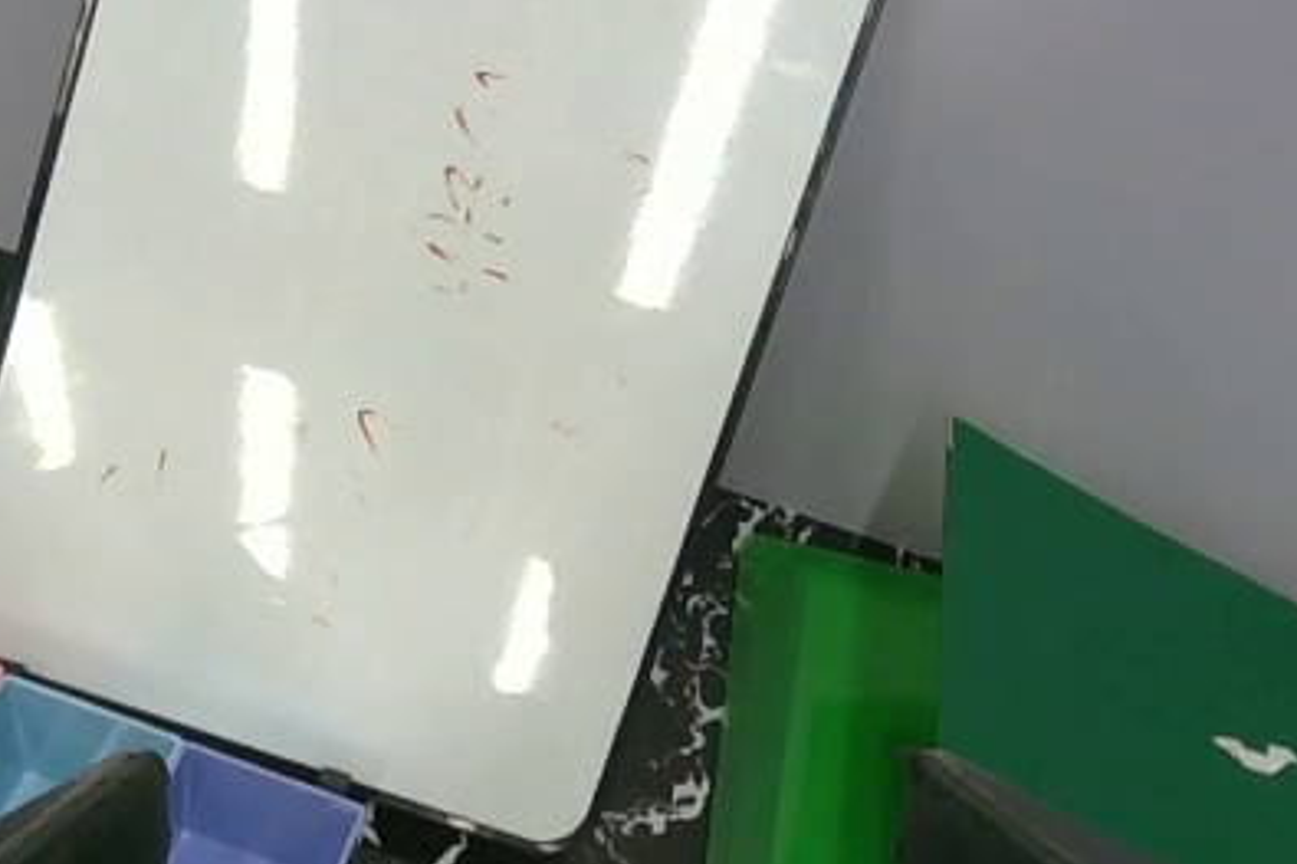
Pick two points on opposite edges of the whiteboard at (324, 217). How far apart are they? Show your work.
Actual size ≈ 29.1 cm
Opposite edges: (61, 126), (747, 363)
Size in pixels = sqrt((747 - 61)^2 + (363 - 126)^2) = 726 px
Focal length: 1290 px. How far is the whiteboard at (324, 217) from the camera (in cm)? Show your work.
Distance = focal length * actual size / size in pixels = 1290 * 29.1 / 726 = 51.7 cm
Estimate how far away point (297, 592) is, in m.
0.534
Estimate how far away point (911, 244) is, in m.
0.597
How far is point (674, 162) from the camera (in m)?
0.503
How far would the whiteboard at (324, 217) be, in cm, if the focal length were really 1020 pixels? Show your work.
Distance = focal length * actual size / size in pixels = 1020 * 29.1 / 726 = 40.9 cm
